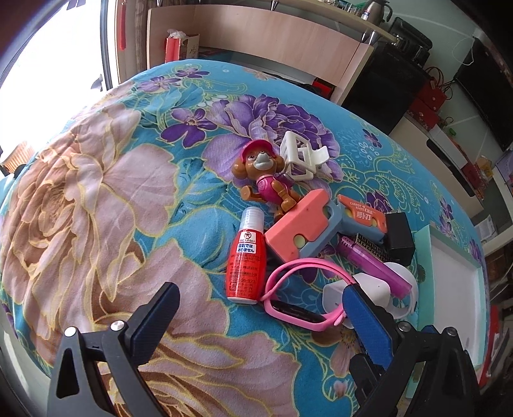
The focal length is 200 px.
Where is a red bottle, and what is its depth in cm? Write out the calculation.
Location: (246, 259)
Edge pixels: (229, 253), (265, 256)
Apparent span = sqrt((265 - 229)^2 + (256 - 253)^2) = 36 px
Physical span ≈ 2.6 cm
Distance from the camera = focal length * physical span / apparent span = 200 * 2.6 / 36 = 14.4 cm
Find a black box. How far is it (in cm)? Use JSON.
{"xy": [399, 245], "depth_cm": 16.3}
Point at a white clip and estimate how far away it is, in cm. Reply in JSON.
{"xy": [310, 159], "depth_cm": 19.7}
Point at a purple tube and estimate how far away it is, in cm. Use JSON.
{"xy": [351, 251], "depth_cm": 16.0}
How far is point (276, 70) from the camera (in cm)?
118.4
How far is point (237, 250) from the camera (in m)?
0.14
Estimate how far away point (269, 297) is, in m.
0.13
